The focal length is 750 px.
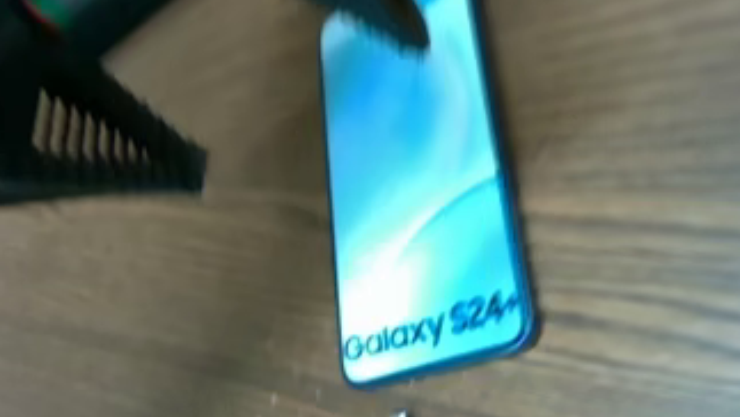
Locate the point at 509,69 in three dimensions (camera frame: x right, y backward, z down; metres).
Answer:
(0.050, -0.264, -0.050)

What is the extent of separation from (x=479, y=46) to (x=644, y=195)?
83 millimetres

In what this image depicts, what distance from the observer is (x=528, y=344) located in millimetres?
229

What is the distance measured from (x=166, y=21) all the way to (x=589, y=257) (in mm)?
294

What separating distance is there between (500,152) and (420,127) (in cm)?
3.5

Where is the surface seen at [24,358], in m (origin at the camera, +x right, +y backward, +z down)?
(-0.189, -0.414, 0.082)

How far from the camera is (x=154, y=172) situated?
0.798ft

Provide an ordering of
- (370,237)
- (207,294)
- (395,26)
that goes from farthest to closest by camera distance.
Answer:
1. (207,294)
2. (370,237)
3. (395,26)

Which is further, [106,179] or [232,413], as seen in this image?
[232,413]

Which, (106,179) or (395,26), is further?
(106,179)

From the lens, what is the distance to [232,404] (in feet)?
0.99

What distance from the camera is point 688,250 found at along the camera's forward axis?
20.8 centimetres

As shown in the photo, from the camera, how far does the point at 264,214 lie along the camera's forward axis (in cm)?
32.2

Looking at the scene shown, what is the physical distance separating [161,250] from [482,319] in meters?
0.19

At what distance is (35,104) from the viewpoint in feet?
0.71

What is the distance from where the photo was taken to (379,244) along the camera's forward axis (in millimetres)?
267

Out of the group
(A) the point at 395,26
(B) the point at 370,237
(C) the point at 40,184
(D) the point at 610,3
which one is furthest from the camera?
(B) the point at 370,237

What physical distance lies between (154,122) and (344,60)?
0.291ft

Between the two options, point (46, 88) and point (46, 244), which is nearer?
point (46, 88)

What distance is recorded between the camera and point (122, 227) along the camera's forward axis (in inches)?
15.29

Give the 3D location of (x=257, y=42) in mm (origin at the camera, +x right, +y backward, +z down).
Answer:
(-54, -362, -80)

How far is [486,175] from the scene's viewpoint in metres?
0.25

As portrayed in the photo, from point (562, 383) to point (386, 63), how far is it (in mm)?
140
